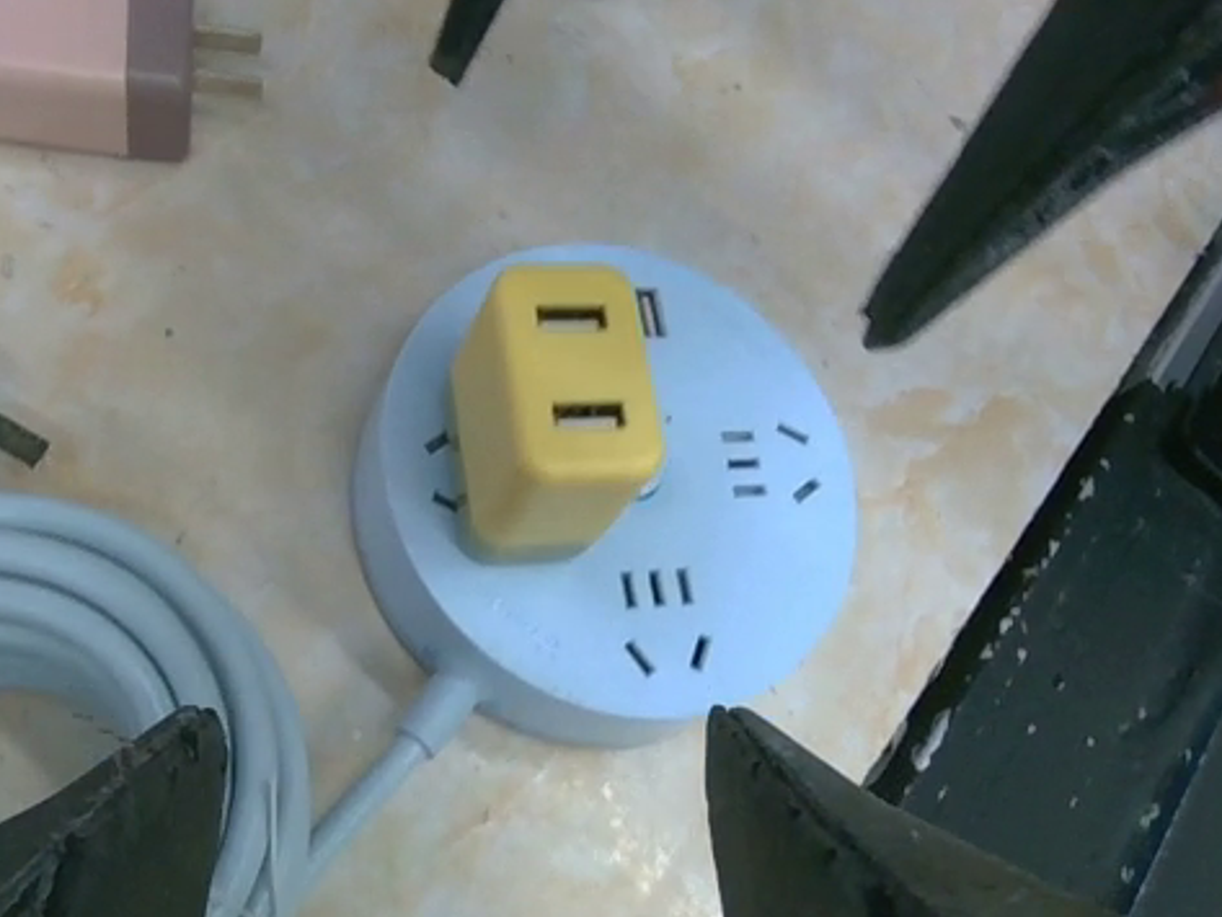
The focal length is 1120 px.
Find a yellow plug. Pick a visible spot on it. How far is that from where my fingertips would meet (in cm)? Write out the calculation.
Where the fingertips would meet: at (462, 737), depth ≈ 14.9 cm
Yellow plug: at (554, 396), depth ≈ 18.1 cm
Ahead = object depth - fingertip depth = 18.1 - 14.9 = 3.2 cm
Right of the fingertips ≈ 1.5 cm
Down from the fingertips ≈ -5.1 cm
Straight-line distance = √(ahead² + right² + down²) = √(3.2² + 1.5² + (-5.1)²) = 6.2 cm
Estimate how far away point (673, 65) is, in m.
0.311
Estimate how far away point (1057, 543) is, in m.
0.297
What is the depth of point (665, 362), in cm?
24.5
